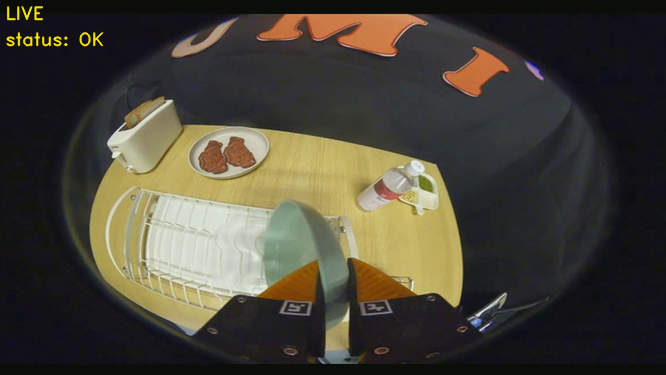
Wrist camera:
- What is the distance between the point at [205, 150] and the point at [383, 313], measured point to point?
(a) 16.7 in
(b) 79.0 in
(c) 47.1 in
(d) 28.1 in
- (a) 16.7 in
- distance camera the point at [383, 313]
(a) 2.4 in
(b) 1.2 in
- (a) 2.4 in
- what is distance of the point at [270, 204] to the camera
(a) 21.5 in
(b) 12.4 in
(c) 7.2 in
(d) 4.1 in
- (b) 12.4 in
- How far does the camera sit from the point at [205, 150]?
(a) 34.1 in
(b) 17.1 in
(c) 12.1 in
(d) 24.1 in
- (c) 12.1 in
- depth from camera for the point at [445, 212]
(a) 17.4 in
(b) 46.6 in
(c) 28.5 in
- (a) 17.4 in
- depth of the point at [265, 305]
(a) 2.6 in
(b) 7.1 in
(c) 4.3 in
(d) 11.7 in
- (a) 2.6 in
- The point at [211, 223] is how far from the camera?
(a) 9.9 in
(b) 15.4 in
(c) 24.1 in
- (a) 9.9 in
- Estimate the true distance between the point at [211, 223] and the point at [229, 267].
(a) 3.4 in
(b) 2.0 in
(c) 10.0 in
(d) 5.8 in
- (a) 3.4 in
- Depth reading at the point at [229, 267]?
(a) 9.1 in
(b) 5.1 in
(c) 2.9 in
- (a) 9.1 in
